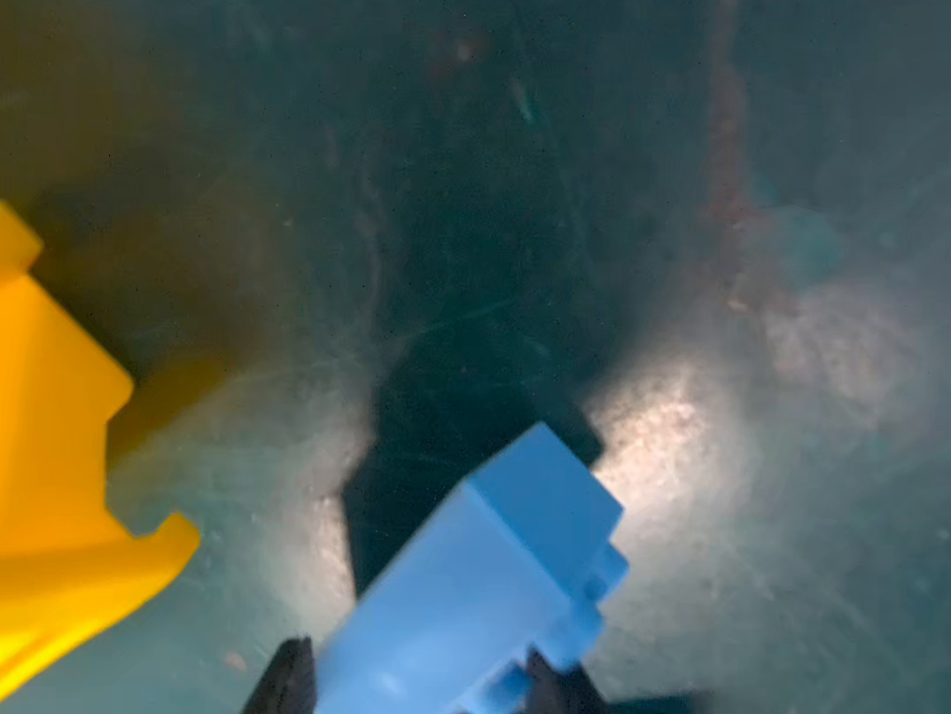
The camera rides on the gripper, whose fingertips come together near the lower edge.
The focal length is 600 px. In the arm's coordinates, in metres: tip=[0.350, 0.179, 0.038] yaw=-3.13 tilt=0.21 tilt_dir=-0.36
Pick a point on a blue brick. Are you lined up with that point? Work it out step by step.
Blue brick: at (467, 617)
Spot straight below the gripper: (394, 658)
Error right in the image: about 0.011 m
Error up in the image: about 0.011 m
Image right, in the arm's axes = (cos(yaw), sin(yaw)) = (cos(-3.13), sin(-3.13)) = (-1.000, -0.012)
Image up, in the arm's axes = (-sin(yaw), cos(yaw)) = (0.012, -1.000)
Move = error right * image right + error up * image up = 0.011 * (-1.000, -0.012) + 0.011 * (0.012, -1.000) = (-0.011, -0.011) m
Goal = tip + move = (0.350, 0.179) + (-0.011, -0.011) = (0.339, 0.168) m
Length of the move = sqrt((-0.011)^2 + (-0.011)^2) = 0.016 m
Lined up (within 0.02 m)? 0.016 < 0.02, so yes
